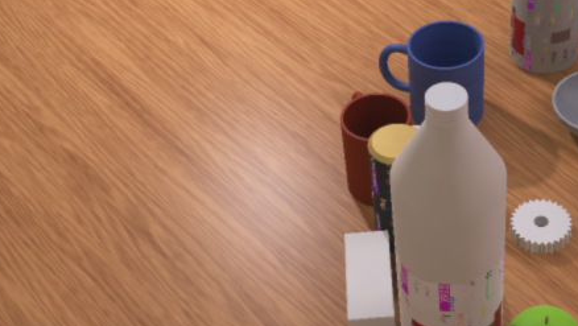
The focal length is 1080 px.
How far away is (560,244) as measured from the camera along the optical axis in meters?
1.038

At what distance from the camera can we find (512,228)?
104.6cm

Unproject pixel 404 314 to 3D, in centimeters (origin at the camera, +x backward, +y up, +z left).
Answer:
(-90.3, -12.8, -9.7)

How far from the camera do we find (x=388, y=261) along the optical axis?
3.300ft

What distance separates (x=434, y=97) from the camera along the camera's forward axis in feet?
2.476

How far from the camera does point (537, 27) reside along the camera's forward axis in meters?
1.172

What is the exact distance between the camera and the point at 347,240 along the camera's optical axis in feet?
3.381

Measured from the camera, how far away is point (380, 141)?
98.4 centimetres

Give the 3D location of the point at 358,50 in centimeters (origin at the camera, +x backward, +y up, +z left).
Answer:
(-129.1, 13.4, -8.3)

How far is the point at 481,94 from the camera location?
45.55 inches

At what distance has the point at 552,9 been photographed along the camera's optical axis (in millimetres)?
1152
